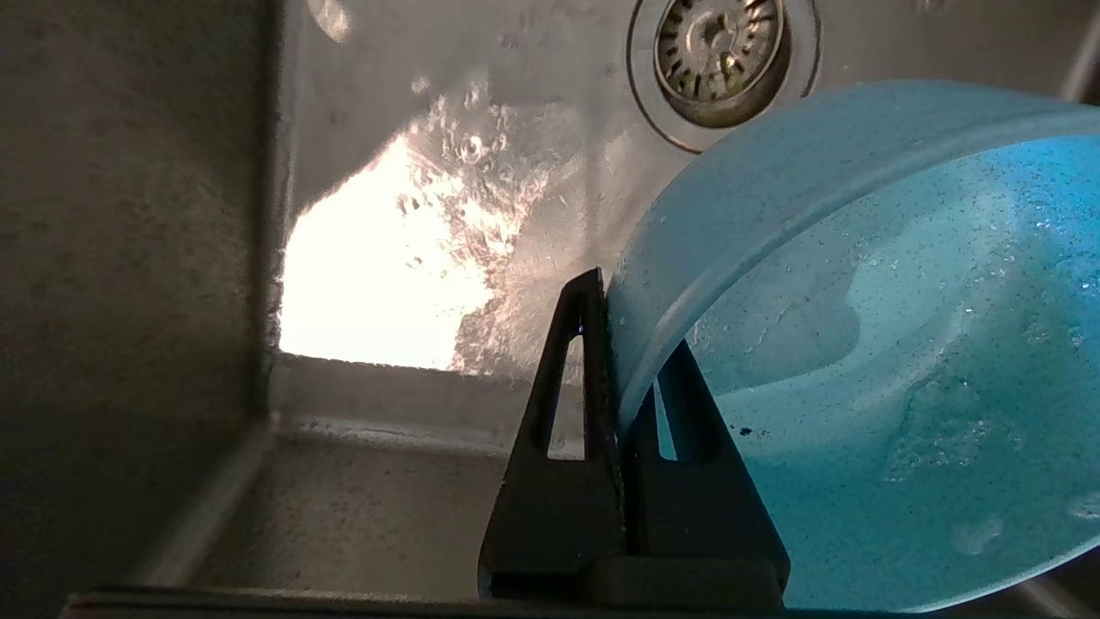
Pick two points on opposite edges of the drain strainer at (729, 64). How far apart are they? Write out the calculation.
Actual size: about 8.0 cm
Opposite edges: (653, 64), (788, 64)
Size in pixels = 788 - 653 = 135 px
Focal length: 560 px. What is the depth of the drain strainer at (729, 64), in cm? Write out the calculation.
Distance from the camera = focal length * actual size / size in pixels = 560 * 8.0 / 135 = 33.2 cm
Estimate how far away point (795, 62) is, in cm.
32.2
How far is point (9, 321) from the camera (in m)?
0.153
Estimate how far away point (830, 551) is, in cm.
16.8
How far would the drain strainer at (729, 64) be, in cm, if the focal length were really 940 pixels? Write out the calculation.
Distance from the camera = focal length * actual size / size in pixels = 940 * 8.0 / 135 = 55.7 cm
